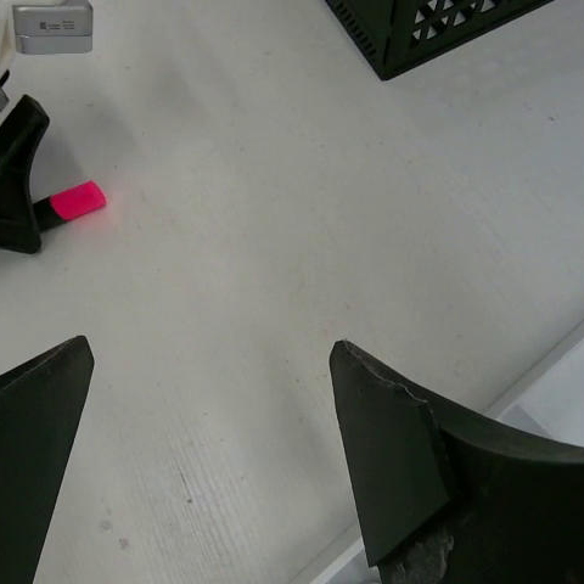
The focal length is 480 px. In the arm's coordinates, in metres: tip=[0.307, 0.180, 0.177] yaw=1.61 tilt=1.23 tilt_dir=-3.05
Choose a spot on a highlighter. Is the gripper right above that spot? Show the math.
Highlighter: pixel (78, 202)
Where the gripper would land: (258, 410)
Offset right in the image: about -0.129 m
Offset up in the image: about 0.149 m
Image right, in the arm's axes = (cos(yaw), sin(yaw)) = (cos(1.61), sin(1.61)) = (-0.039, 0.999)
Image up, in the arm's axes = (-sin(yaw), cos(yaw)) = (-0.999, -0.039)
Move = offset right * image right + offset up * image up = -0.129 * (-0.039, 0.999) + 0.149 * (-0.999, -0.039) = (-0.144, -0.135) m
Target = tip + move = (0.307, 0.180) + (-0.144, -0.135) = (0.163, 0.045) m
Length of the move = sqrt((-0.144)^2 + (-0.135)^2) = 0.197 m
Lined up (within 0.02 m)? 0.197 >= 0.02, so no
